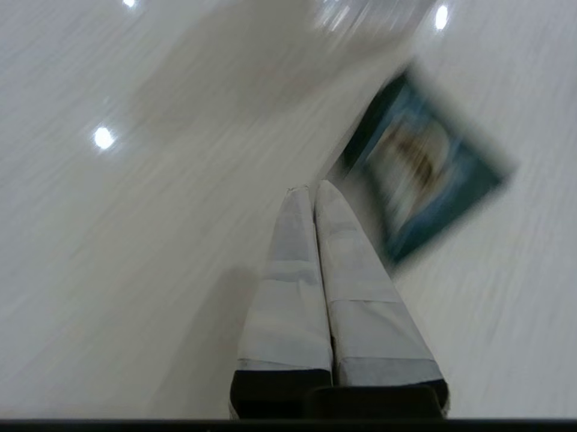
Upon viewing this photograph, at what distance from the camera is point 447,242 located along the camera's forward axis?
18.3cm

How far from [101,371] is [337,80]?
0.580 feet

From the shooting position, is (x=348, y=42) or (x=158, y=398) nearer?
(x=158, y=398)

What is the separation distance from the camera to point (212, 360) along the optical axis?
6.70 inches

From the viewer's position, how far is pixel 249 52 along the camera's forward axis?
0.204 meters

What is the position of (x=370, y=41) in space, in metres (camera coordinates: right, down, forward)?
(0.042, -0.091, 0.206)

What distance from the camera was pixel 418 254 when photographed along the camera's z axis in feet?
0.595

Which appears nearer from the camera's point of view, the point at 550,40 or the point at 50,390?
the point at 50,390

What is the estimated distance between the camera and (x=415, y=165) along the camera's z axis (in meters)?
0.189

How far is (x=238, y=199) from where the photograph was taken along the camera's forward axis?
187 millimetres

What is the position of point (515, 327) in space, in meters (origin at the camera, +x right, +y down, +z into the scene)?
(0.100, 0.049, 0.175)

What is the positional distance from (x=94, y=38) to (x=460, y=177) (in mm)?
199

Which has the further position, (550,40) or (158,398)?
(550,40)

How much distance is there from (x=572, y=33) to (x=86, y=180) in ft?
0.844

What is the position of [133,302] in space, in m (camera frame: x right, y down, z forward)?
(-0.071, 0.040, 0.175)

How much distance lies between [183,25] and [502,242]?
0.633ft

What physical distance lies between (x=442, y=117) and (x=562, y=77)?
67mm

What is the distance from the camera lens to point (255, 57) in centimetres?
20.4

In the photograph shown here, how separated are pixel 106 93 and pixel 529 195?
0.701 feet

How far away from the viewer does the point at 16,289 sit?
0.175 metres

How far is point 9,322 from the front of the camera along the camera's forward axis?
0.563ft
